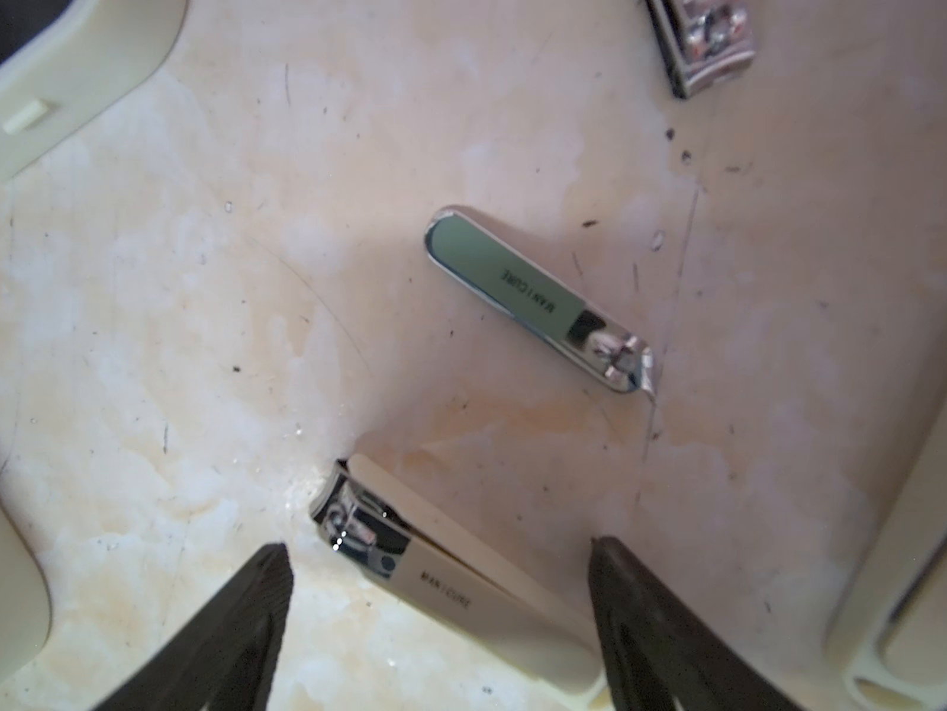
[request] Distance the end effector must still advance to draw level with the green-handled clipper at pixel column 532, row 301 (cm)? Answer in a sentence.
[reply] The gripper's remaining advance to be level with the green-handled clipper at pixel column 532, row 301 is 2.3 centimetres.
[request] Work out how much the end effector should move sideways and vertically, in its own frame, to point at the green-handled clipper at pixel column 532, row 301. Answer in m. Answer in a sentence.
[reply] To center the green-handled clipper at pixel column 532, row 301 on the tool axis, the gripper moves 0.022 metres right and 0.057 metres up.
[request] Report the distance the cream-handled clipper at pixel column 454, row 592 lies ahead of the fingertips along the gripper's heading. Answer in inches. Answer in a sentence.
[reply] In the pointing direction, the distance still to close between the jaws and the cream-handled clipper at pixel column 454, row 592 is 0.3 inches.
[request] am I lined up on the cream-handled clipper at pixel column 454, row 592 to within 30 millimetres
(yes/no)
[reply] yes
